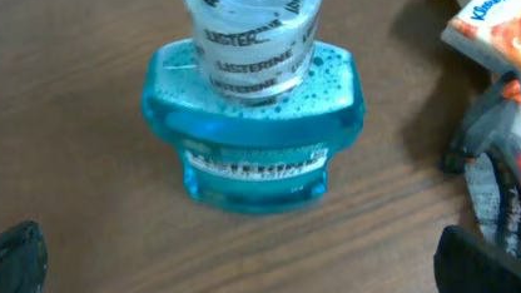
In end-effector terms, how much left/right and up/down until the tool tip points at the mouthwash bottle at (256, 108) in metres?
0.005 metres to the right, then 0.020 metres up.
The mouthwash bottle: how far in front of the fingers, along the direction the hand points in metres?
0.033 metres.
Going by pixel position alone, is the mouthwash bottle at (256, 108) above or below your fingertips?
Above.
